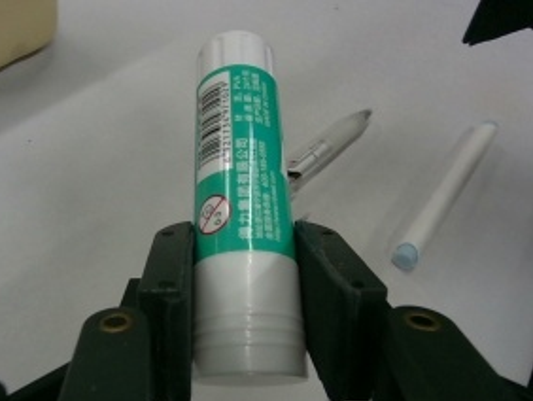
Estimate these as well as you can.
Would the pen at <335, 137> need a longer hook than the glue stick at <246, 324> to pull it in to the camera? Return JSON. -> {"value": "yes"}
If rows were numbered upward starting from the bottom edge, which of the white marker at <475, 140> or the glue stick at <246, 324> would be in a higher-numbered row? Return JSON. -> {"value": "the white marker"}
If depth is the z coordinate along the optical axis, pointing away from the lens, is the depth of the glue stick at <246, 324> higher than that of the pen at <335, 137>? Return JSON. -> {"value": "no"}
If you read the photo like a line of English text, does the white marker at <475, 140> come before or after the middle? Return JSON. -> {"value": "after"}
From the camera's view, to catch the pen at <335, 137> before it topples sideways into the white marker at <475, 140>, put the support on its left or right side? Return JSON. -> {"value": "right"}
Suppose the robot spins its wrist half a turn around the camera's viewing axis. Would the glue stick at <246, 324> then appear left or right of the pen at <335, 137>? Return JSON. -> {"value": "right"}
